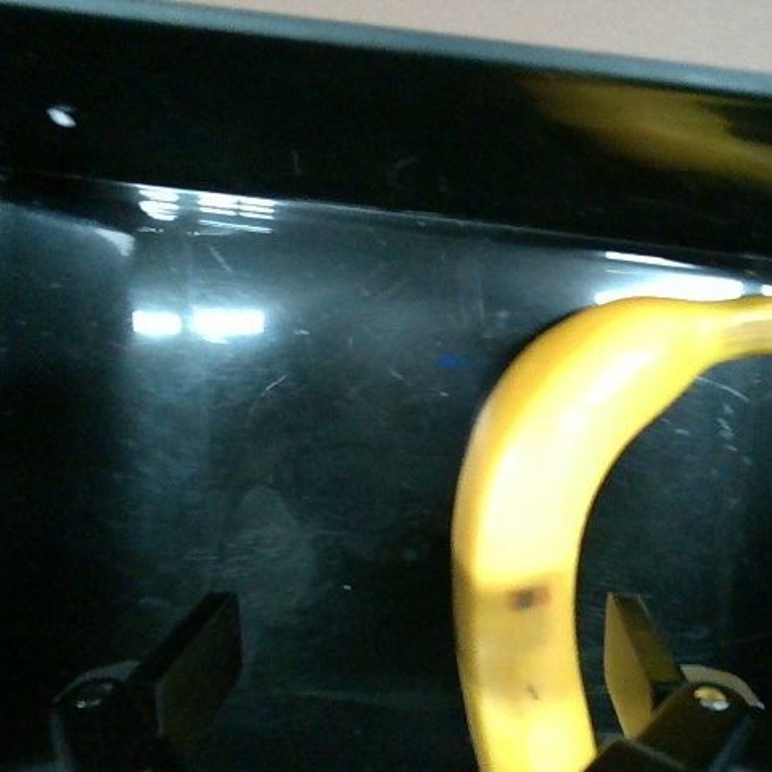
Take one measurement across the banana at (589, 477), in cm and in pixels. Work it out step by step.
True size ≈ 13.2 cm
Edges: (469, 721), (678, 300)
Size in pixels = √((678 - 469)² + (721 - 300)²) = 470 px
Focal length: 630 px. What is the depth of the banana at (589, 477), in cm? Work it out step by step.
Distance from the camera = focal length · true size / size in pixels = 630 · 13.2 / 470 = 17.7 cm
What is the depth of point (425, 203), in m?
0.19
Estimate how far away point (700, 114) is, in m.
0.11
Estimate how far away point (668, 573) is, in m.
0.21
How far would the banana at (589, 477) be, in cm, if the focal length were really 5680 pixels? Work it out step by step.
Distance from the camera = focal length · true size / size in pixels = 5680 · 13.2 / 470 = 159.5 cm
